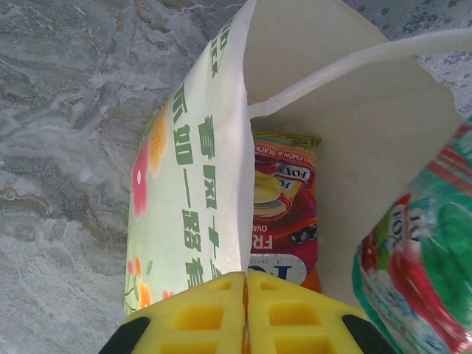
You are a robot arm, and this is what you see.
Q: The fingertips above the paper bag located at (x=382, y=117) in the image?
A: No.
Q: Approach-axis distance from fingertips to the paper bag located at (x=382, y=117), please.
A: 14.5 cm.
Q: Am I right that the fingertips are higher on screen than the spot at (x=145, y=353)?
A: Yes.
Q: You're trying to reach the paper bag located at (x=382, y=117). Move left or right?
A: Right.
